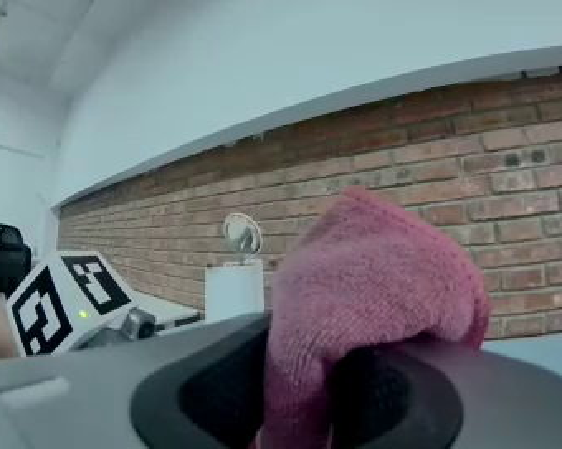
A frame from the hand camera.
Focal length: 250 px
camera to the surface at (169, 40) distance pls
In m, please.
1.23 metres.
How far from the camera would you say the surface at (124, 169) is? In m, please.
1.30 metres.
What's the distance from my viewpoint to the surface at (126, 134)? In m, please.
1.35 metres.
